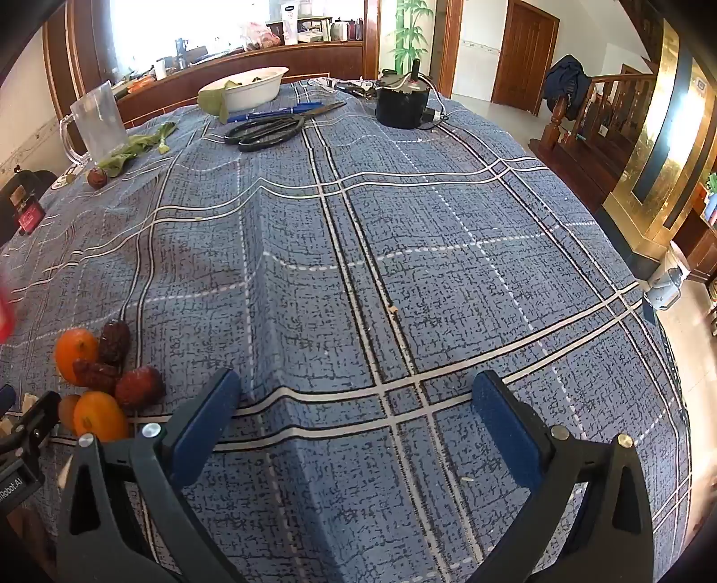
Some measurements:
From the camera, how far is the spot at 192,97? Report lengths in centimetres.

about 61.7cm

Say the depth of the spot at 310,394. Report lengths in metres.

about 0.108m

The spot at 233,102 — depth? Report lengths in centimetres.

about 29.7cm

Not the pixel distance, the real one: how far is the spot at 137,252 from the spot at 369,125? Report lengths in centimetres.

about 26.5cm

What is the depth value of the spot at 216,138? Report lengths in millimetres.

about 264mm

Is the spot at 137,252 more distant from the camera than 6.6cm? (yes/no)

yes

